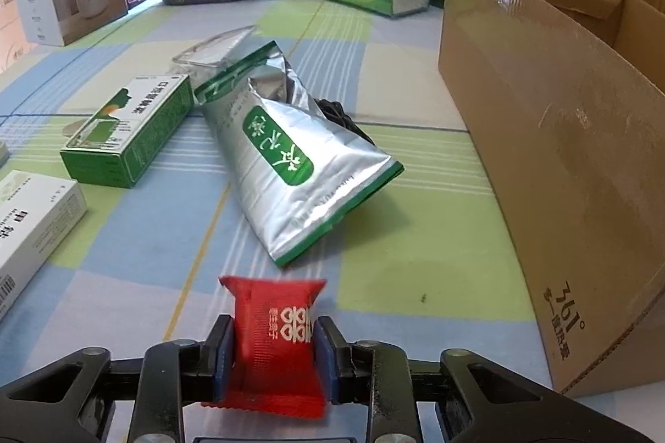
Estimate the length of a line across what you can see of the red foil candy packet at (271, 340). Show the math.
Real size ≈ 4.6 cm
Endpoints: (268, 412), (274, 280)
Size in the image = √((274 - 268)² + (412 - 280)²) = 132 px
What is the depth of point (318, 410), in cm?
12.8
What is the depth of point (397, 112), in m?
0.315
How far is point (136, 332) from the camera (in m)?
0.187
